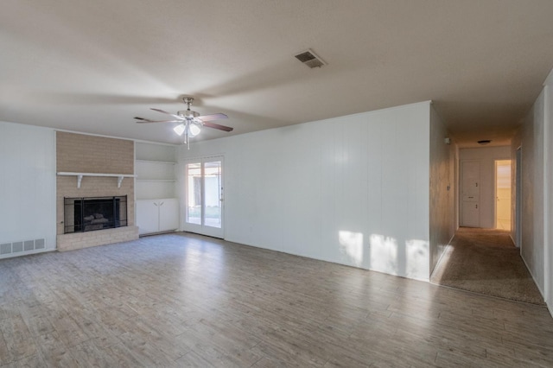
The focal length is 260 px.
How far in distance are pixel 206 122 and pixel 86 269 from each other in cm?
322

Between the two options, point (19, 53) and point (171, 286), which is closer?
point (19, 53)

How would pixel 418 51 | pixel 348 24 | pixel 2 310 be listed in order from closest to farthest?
pixel 348 24, pixel 418 51, pixel 2 310

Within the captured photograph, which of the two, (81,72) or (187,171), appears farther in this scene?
(187,171)

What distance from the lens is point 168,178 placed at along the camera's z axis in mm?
8172

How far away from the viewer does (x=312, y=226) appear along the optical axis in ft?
16.9

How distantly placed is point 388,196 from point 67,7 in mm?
4269

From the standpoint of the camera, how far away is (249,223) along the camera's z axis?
20.5 feet

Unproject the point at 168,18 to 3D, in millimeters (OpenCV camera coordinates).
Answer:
(-788, -1211, 1938)

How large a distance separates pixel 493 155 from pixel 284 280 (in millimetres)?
8224

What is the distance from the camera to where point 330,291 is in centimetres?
353

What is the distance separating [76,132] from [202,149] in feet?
9.32

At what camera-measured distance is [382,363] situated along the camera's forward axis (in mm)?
2121

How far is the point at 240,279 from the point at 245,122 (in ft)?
9.37

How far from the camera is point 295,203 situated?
5418mm

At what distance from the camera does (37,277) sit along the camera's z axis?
4.05 m

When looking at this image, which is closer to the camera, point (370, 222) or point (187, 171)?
point (370, 222)

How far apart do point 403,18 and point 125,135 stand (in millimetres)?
6355

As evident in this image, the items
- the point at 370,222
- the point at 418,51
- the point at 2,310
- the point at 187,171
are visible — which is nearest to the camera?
the point at 418,51

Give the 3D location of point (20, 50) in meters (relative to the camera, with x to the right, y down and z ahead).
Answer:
(-2.30, -1.20, 2.37)

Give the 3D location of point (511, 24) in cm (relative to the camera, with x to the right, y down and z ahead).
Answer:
(177, -120, 200)

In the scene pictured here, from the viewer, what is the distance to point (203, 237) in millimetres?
7121

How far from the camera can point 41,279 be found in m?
3.97
